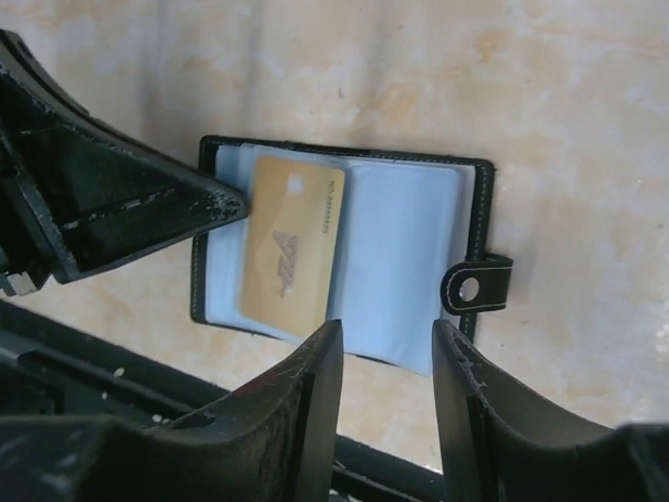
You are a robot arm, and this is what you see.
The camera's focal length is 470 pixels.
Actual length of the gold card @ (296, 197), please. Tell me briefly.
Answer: The object referred to as the gold card @ (296, 197) is roughly 3.3 inches long.
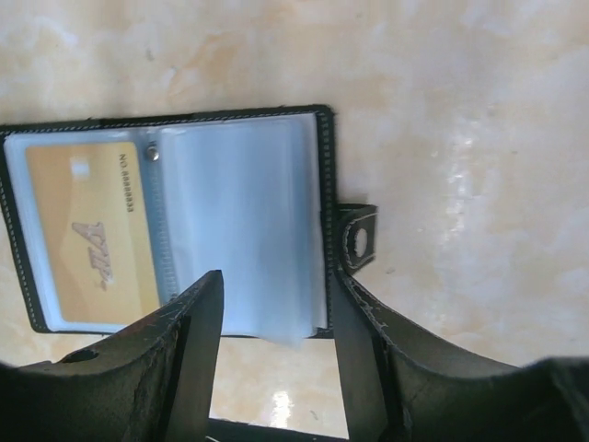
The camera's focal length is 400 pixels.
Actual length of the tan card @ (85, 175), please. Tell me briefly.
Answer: The object referred to as the tan card @ (85, 175) is roughly 3.3 inches long.
